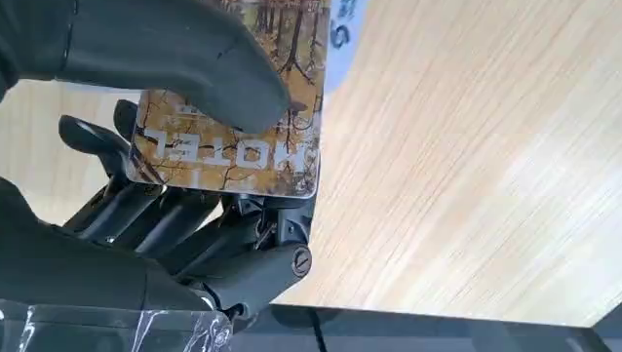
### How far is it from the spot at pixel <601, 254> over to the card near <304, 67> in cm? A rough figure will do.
37cm.

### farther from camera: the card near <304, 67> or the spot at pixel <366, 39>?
The spot at pixel <366, 39>.

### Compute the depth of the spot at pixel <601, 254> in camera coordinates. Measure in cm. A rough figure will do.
38cm.

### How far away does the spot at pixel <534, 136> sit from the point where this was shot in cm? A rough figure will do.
28cm.

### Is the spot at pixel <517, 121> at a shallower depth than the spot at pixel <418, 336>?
Yep.

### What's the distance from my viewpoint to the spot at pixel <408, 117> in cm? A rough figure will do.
24cm.

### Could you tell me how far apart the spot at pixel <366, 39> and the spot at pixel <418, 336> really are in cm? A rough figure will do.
208cm.

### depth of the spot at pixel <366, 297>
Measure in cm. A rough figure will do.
34cm.

